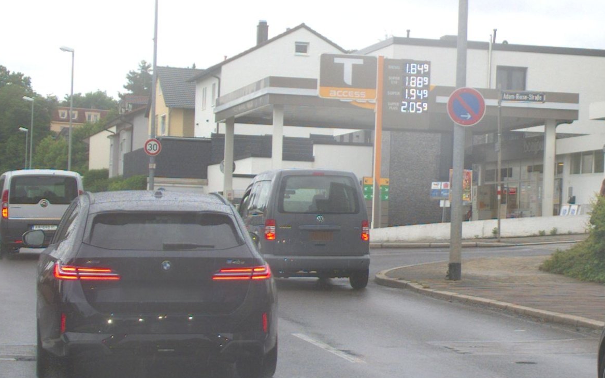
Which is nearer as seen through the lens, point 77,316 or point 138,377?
point 77,316

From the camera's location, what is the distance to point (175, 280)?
12878mm

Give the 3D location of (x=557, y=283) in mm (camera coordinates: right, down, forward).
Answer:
(3878, 1427, 26937)

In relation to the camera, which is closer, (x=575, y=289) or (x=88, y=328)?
(x=88, y=328)

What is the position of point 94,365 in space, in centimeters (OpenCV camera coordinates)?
(-156, 132, 1334)

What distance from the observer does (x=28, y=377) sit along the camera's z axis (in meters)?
13.1

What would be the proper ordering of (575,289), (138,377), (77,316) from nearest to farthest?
(77,316) → (138,377) → (575,289)

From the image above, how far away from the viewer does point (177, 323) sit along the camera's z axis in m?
13.0

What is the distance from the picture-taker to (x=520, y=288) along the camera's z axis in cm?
2566

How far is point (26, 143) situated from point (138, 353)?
1.70 metres

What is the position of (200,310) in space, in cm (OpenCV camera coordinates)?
(-74, 88, 1287)

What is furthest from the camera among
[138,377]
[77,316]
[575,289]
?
[575,289]

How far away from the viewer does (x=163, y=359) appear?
12.9 metres

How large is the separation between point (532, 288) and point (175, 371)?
13390 mm

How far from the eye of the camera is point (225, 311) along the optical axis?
1298 cm

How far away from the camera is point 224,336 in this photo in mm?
12927

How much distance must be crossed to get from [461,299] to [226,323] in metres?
11.3

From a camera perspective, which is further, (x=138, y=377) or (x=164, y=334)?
(x=138, y=377)

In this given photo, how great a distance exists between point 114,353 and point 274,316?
3.92 feet

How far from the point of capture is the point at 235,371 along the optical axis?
43.3 ft

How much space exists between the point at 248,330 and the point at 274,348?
0.78 feet

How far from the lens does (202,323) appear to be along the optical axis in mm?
12988

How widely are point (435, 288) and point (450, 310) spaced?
176 inches
